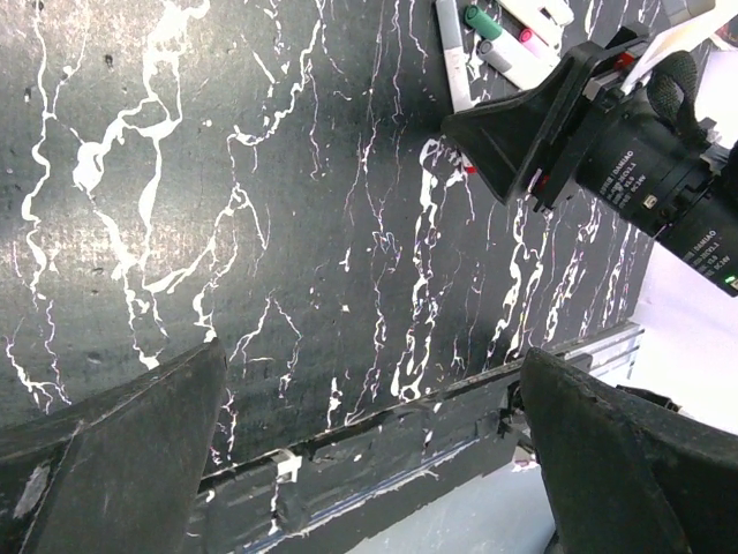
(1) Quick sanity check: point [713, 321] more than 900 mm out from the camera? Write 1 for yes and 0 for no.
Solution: 0
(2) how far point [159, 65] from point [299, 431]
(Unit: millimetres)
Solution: 241 mm
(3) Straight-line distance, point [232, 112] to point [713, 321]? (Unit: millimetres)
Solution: 759 mm
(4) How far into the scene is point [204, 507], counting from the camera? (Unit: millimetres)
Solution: 314 mm
